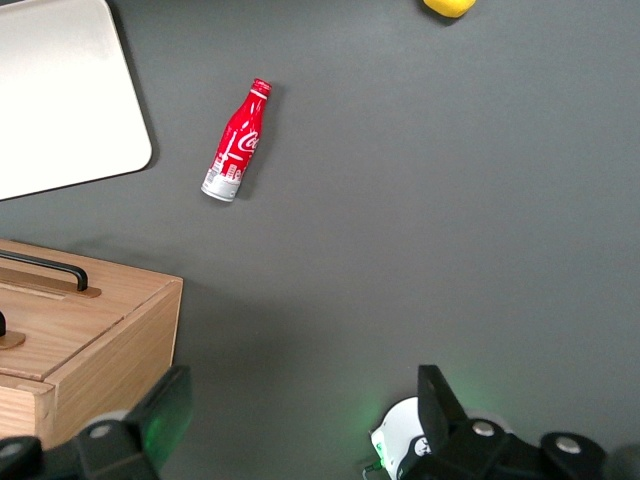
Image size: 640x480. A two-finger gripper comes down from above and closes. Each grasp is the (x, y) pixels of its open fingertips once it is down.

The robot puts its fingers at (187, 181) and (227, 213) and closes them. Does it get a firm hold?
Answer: No

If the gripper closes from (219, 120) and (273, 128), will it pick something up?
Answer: Yes

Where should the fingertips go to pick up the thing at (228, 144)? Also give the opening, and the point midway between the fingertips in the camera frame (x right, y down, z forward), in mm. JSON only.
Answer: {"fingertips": [[220, 130], [262, 150]], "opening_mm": 71, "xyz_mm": [-129, -155, 596]}

